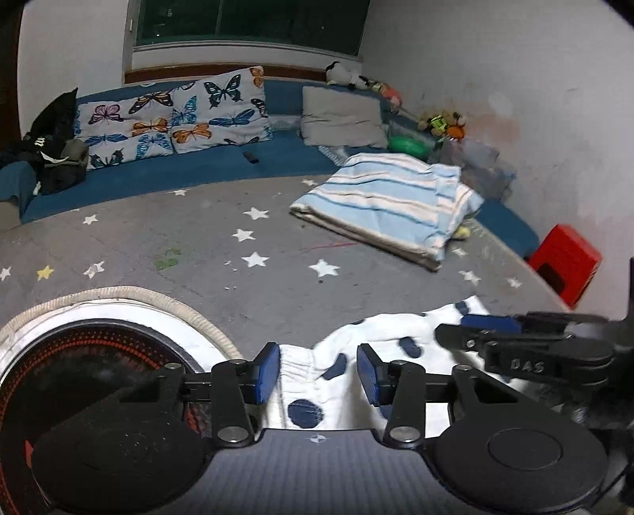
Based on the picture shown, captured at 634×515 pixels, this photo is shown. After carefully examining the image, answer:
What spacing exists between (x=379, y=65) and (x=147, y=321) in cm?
276.5

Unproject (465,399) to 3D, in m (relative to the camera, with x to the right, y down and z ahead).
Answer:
(0.043, 0.035, 0.073)

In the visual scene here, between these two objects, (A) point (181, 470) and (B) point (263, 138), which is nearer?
(A) point (181, 470)

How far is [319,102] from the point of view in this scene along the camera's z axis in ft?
5.390

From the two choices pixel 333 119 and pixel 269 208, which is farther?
pixel 333 119

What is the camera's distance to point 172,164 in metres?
1.168

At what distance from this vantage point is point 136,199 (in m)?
0.346

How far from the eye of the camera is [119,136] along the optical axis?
1.125m

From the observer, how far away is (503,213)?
1.405 m

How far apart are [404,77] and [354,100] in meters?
0.644

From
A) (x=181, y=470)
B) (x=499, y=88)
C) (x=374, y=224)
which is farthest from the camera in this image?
(x=499, y=88)

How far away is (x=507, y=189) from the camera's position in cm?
147.6

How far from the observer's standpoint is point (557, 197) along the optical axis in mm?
1182

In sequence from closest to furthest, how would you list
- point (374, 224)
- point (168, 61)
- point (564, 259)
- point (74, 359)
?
point (74, 359), point (374, 224), point (564, 259), point (168, 61)

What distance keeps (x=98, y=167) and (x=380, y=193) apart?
1.398 m

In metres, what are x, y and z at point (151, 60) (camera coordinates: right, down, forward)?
(-1.214, -1.575, 1.421)

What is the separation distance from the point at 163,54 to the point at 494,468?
246.0 cm

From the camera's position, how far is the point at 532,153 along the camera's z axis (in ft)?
4.079

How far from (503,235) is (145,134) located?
6.060 ft

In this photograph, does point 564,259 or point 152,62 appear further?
point 152,62

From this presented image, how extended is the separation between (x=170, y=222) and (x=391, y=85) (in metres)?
2.457

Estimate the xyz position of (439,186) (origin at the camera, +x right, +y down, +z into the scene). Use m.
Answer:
(0.164, -0.126, 0.368)

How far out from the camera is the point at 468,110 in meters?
1.530
